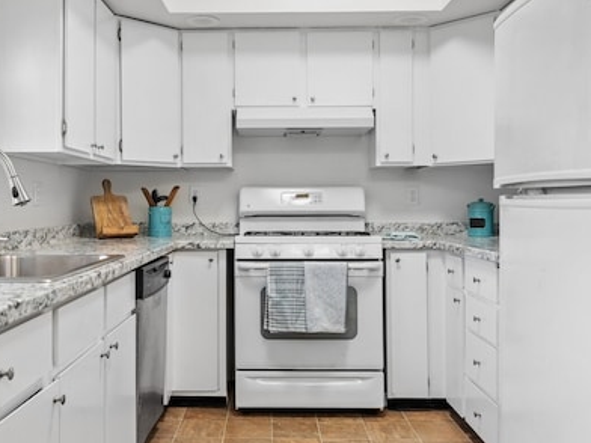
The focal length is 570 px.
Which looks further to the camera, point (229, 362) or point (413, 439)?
point (229, 362)

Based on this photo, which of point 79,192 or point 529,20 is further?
point 79,192

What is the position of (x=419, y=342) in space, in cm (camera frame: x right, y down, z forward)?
(66, 65, 314)

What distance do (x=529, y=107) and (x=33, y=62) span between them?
1.85m

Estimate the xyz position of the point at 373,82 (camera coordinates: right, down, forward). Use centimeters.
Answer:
(44, -81, 337)

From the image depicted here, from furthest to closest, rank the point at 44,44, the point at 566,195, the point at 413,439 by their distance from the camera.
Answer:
1. the point at 413,439
2. the point at 44,44
3. the point at 566,195

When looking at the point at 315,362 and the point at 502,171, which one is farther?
the point at 315,362

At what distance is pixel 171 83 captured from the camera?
10.7ft

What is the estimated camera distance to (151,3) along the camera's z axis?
2888 mm

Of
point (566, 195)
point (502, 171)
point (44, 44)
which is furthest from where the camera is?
point (44, 44)

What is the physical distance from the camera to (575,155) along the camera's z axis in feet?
4.46

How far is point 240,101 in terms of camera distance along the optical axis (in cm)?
333

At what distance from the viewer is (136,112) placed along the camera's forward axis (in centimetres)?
315

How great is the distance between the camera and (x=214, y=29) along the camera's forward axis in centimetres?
332

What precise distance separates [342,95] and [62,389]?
243 centimetres

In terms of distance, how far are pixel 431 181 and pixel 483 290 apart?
47.7 inches

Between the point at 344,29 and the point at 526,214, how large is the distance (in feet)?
6.83

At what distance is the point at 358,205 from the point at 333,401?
1.16m

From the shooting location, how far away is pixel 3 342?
108 cm

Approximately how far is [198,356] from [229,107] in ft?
4.69

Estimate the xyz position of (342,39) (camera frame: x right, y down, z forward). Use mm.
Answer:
(269, -1050, 3350)

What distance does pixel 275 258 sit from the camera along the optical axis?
300 cm

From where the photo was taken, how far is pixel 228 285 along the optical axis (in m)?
3.35
